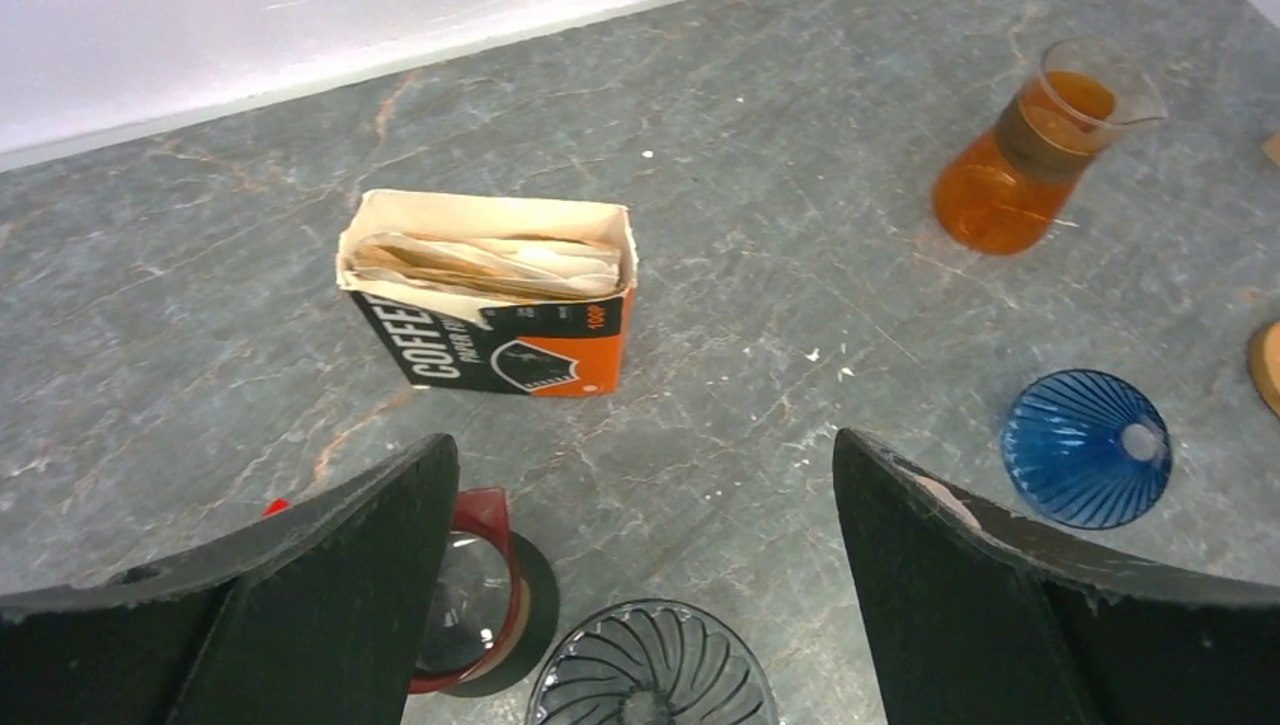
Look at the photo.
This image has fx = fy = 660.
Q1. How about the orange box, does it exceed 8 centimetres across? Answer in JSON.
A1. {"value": true}

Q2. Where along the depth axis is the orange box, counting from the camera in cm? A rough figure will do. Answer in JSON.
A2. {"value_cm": 36}

